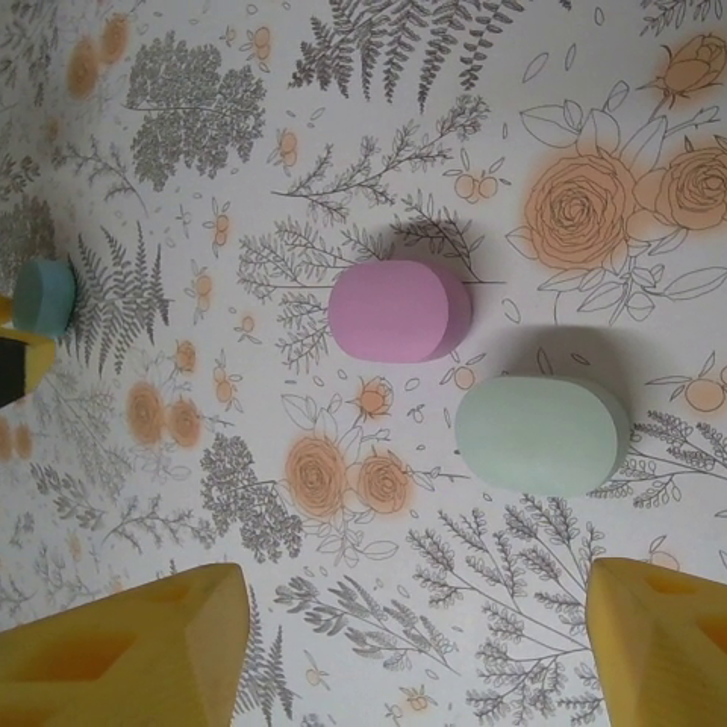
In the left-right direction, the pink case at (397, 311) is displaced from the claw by 0.5 centimeters to the left.
